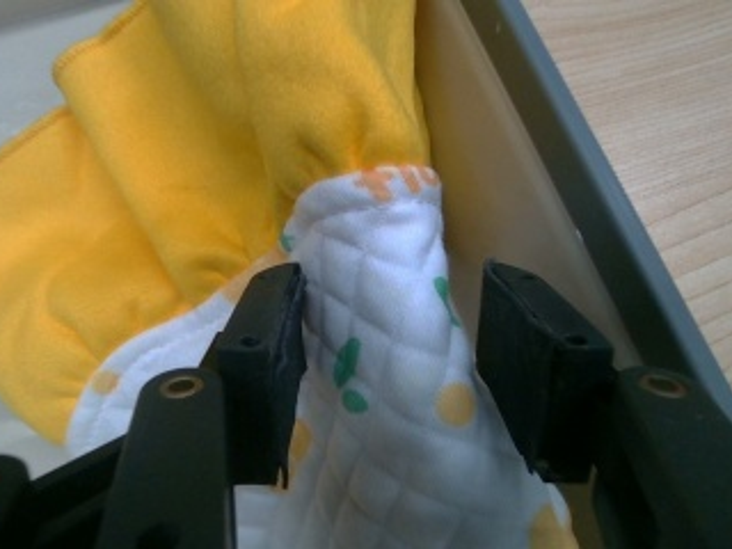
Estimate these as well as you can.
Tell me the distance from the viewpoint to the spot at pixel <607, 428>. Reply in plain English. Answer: The distance between the lens and the spot at pixel <607, 428> is 68 millimetres.
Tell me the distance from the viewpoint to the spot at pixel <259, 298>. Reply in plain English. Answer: The distance between the lens and the spot at pixel <259, 298> is 80 millimetres.
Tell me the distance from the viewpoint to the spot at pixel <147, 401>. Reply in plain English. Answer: The distance between the lens and the spot at pixel <147, 401> is 62 millimetres.
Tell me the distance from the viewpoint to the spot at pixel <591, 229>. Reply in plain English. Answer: The distance between the lens and the spot at pixel <591, 229> is 95 millimetres.
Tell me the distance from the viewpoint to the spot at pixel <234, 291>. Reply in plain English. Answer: The distance between the lens and the spot at pixel <234, 291> is 122 millimetres.
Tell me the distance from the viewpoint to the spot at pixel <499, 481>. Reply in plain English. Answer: The distance between the lens and the spot at pixel <499, 481> is 82 millimetres.
